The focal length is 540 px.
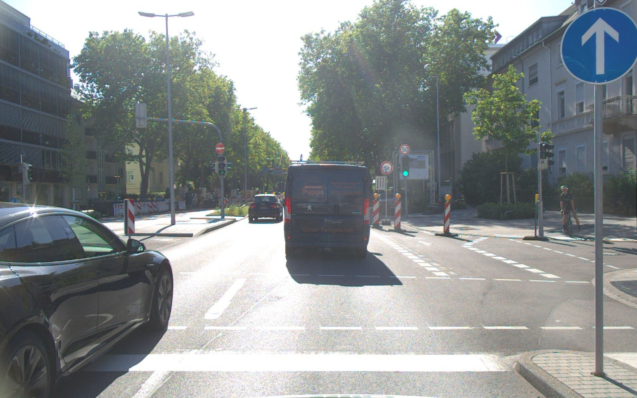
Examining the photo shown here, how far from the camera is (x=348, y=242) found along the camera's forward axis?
1213cm

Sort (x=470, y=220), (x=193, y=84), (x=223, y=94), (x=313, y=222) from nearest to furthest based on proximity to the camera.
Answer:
(x=313, y=222) < (x=470, y=220) < (x=193, y=84) < (x=223, y=94)

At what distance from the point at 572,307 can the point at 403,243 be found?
928cm

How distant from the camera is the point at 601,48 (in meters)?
4.32

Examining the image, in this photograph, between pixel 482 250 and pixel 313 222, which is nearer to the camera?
pixel 313 222

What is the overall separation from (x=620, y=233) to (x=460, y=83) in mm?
31794

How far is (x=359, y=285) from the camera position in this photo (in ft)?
29.9

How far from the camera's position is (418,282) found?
9605mm

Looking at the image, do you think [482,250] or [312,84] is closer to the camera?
[482,250]

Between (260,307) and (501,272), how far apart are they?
5.82m

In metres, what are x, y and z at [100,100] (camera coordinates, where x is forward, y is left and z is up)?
(52.55, 21.92, 8.94)

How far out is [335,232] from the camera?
39.7 feet

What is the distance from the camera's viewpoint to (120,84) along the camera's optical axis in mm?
52324

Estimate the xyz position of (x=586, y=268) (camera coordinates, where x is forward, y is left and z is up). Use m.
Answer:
(11.62, -5.71, -1.51)

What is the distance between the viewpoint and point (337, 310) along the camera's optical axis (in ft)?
23.9

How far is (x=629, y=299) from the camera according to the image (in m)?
8.37

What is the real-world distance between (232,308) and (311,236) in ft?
16.3

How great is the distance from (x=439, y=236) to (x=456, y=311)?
12279 millimetres

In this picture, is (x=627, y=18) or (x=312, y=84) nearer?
(x=627, y=18)

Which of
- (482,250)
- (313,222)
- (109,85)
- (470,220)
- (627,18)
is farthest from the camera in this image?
(109,85)

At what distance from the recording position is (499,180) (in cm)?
3810

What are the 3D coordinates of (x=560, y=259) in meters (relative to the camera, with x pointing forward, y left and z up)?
(12.96, -5.73, -1.48)

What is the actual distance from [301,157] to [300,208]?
1151 millimetres
